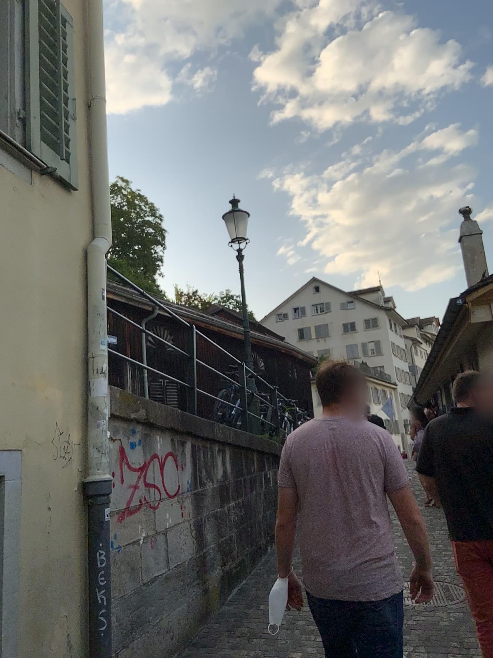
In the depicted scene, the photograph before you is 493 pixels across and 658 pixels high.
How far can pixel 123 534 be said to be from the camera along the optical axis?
3367 millimetres

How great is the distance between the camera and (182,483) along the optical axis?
449cm

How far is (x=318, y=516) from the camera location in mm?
2195

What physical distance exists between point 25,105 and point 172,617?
344cm

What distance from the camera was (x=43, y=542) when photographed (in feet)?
8.49

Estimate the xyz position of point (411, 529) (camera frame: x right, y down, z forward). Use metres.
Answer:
(0.63, 0.78, 2.12)

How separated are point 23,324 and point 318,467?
1537 mm

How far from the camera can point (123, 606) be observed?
3.23 meters

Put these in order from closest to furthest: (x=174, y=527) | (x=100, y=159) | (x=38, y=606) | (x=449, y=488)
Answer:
(x=38, y=606) < (x=449, y=488) < (x=100, y=159) < (x=174, y=527)

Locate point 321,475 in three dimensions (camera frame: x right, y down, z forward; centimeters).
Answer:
(30, 60, 223)

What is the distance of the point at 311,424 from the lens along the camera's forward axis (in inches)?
93.2

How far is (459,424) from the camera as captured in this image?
2971 millimetres

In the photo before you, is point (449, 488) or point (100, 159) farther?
point (100, 159)

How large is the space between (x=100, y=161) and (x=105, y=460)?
1912mm

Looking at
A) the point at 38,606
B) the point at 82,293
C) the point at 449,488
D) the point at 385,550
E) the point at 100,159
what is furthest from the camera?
the point at 100,159

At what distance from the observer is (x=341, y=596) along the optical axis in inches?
82.6

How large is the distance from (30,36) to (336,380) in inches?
96.6

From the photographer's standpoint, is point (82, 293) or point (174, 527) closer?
point (82, 293)

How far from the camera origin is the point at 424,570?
223 cm

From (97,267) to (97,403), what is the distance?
2.61 feet

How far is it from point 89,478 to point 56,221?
1416 millimetres

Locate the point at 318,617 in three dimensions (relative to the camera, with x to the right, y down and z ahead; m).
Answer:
(0.28, 1.16, 2.21)
